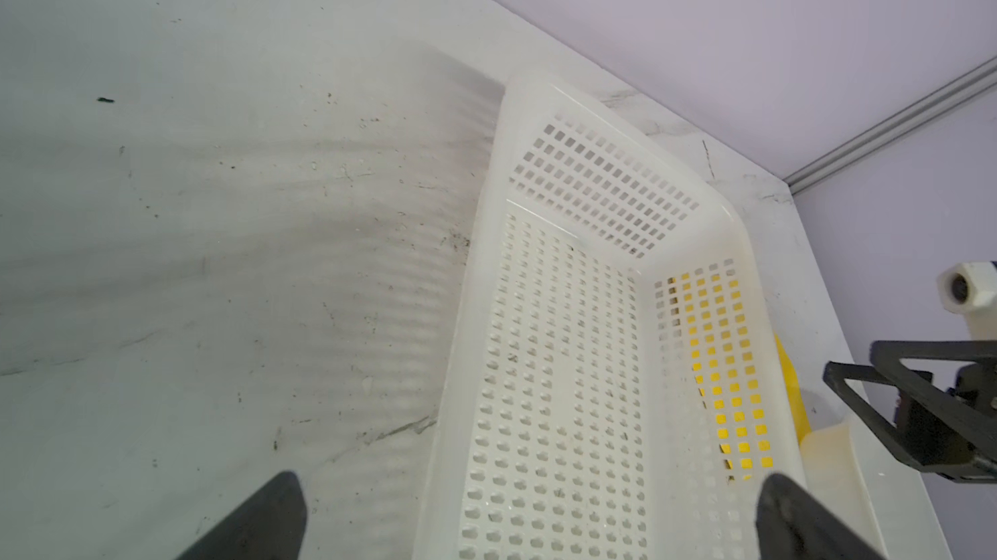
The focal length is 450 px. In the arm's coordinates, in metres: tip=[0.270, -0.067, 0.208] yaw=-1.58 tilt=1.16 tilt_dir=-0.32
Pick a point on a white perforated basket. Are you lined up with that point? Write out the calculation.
White perforated basket: pixel (617, 423)
Where the gripper would land if lowered vertically: (305, 546)
Offset right in the picture ≈ 0.217 m
Offset up in the picture ≈ 0.083 m
Picture right, in the arm's axes = (cos(yaw), sin(yaw)) = (cos(-1.58), sin(-1.58)) = (-0.009, -1.000)
Picture up, in the arm's axes = (-sin(yaw), cos(yaw)) = (1.000, -0.009)
Move = offset right × picture right + offset up × picture up = 0.217 × (-0.009, -1.000) + 0.083 × (1.000, -0.009) = (0.081, -0.218) m
Goal = tip + move = (0.270, -0.067) + (0.081, -0.218) = (0.351, -0.285) m
Length of the move = √(0.081² + (-0.218)²) = 0.233 m
Lined up (within 0.02 m)? 0.233 ≥ 0.02, so no
